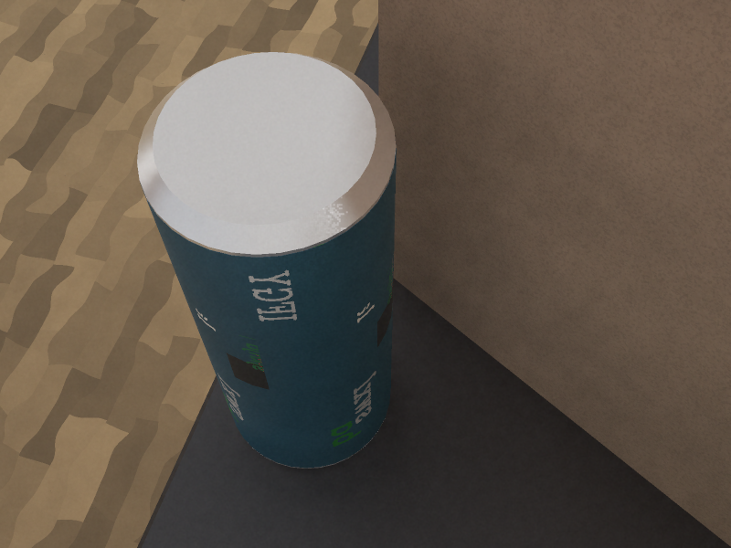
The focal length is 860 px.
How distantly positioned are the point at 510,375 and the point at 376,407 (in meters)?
0.056

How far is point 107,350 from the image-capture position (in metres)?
1.002

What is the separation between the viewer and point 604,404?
259 mm

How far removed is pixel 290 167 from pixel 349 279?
1.11 inches

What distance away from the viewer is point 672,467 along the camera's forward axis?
9.99 inches

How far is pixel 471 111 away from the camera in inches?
8.29

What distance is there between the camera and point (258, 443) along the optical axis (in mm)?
263

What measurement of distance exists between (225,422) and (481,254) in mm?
102

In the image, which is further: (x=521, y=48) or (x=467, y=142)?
(x=467, y=142)

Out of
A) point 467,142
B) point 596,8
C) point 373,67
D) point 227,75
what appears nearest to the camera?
point 596,8

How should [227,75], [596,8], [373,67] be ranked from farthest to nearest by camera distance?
[373,67], [227,75], [596,8]

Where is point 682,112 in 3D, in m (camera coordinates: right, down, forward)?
(0.060, -0.030, 0.162)

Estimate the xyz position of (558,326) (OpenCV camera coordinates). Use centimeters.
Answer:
(5.6, 1.5, 24.8)

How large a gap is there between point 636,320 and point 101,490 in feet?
2.662

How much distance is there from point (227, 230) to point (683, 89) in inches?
3.48

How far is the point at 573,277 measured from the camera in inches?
8.89

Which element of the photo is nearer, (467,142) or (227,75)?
(227,75)

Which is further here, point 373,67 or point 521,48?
point 373,67

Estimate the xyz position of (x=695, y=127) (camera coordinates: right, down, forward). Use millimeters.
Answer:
(62, -28, 162)

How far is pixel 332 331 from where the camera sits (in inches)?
7.73

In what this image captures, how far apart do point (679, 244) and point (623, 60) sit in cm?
4.5

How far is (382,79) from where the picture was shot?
23.0cm

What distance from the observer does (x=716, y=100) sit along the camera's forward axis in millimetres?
155
